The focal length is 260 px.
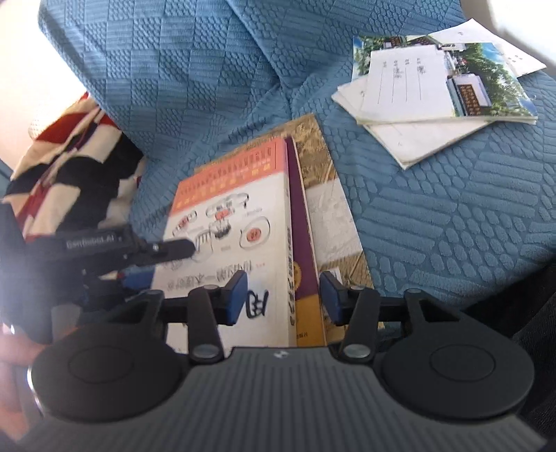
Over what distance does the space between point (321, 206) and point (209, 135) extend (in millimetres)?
321

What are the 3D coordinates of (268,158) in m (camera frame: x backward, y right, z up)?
(-0.262, -0.015, 0.065)

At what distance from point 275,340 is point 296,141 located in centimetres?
23.2

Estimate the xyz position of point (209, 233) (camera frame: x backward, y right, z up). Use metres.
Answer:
(-0.237, -0.071, -0.012)

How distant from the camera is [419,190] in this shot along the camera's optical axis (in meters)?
0.193

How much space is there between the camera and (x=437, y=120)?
21.0cm

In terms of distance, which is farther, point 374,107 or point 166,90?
point 166,90

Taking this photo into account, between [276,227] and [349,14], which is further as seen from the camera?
[349,14]

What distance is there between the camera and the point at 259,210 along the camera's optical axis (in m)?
0.223

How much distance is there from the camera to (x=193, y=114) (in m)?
0.469

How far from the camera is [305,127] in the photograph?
12.37 inches

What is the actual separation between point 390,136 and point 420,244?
11.9cm

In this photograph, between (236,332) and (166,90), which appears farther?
(166,90)

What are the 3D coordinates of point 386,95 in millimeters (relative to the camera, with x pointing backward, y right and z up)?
(-265, 123, 149)

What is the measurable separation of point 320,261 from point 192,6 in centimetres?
44.4

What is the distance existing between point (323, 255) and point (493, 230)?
138mm

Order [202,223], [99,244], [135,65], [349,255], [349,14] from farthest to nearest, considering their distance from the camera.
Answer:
[135,65], [349,14], [202,223], [349,255], [99,244]

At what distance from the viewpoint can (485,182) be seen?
16.2 cm

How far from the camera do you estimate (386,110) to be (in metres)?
0.253

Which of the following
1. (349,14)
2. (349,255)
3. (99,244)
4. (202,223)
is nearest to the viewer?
(99,244)

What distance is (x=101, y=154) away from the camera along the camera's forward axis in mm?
459

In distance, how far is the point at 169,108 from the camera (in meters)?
0.459

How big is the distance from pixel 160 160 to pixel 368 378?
598 mm
